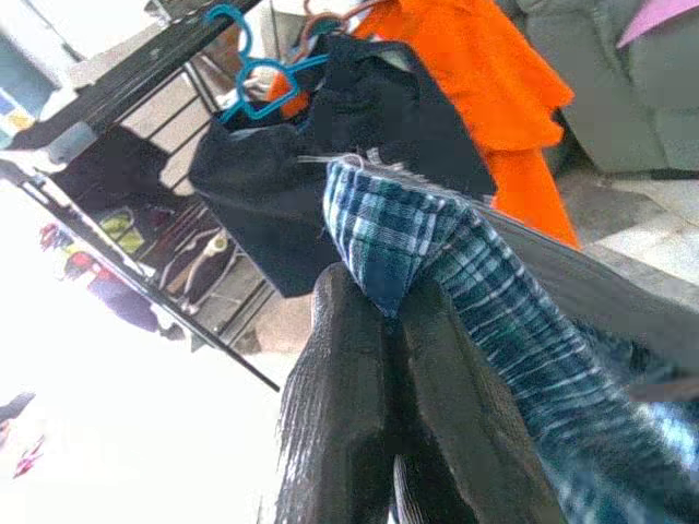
Tell me how far it is between the spot at (312, 353) and the spot at (593, 407). Use cm.
=> 7.4 centimetres
camera to the spot at (580, 45) distance pls
Use cm.
=> 89.0 centimetres
Of the spot at (655, 262) and the spot at (459, 263), which lies nearer to the camera?
=> the spot at (459, 263)
Any idea how far the spot at (459, 263) is from the spot at (316, 96)? Use cm.
=> 51.4 centimetres
What is the depth value of the spot at (316, 96)? Use cm.
=> 55.4 centimetres
Which is the more distant of the spot at (593, 407) and the spot at (312, 353)?
=> the spot at (593, 407)
What distance is the spot at (560, 34) from the camera at? Use cm.
=> 89.8 centimetres
